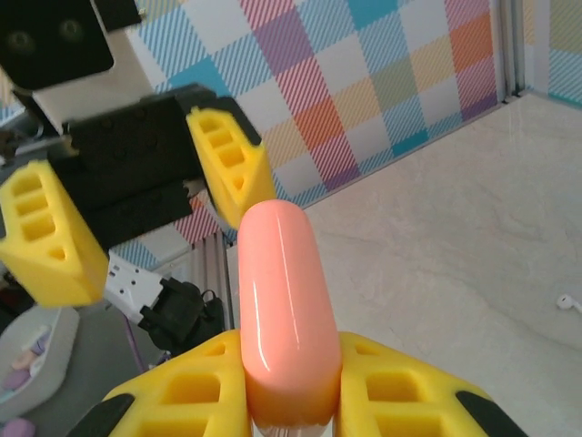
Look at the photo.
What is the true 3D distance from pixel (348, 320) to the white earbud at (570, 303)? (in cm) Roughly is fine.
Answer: Around 26 centimeters
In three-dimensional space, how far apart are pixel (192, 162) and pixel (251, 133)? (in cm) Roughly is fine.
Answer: Around 5 centimeters
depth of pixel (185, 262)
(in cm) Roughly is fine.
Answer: Around 80 centimeters
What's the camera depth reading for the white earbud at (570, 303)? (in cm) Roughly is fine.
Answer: Around 40 centimeters
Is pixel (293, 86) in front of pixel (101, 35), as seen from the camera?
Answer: No
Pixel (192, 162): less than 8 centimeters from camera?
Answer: No
